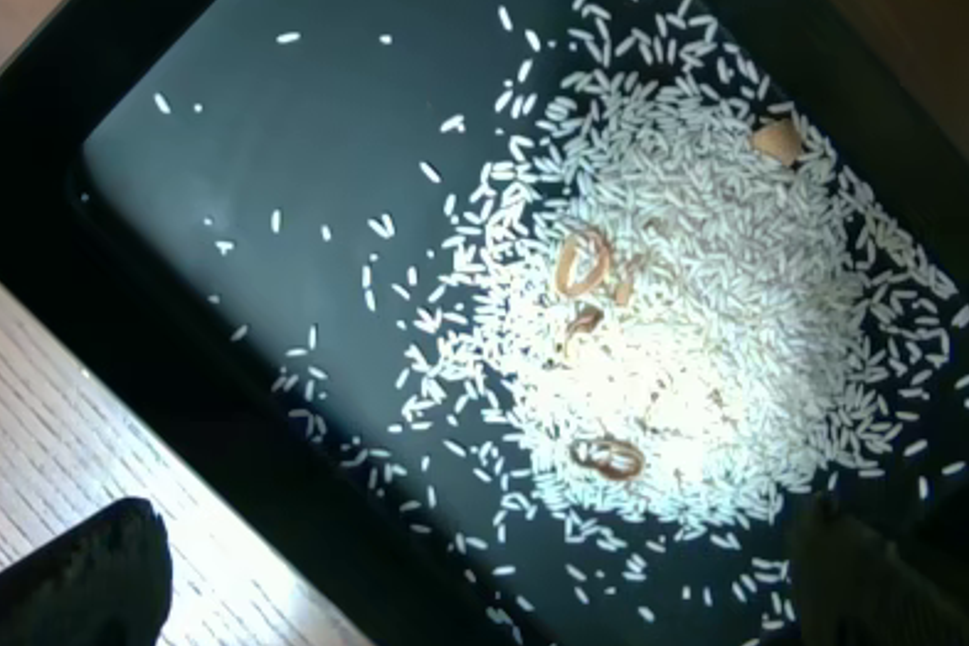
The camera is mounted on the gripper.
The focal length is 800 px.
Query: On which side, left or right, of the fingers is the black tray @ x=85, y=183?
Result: left
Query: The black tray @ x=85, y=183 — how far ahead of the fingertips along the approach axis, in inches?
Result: 5.6
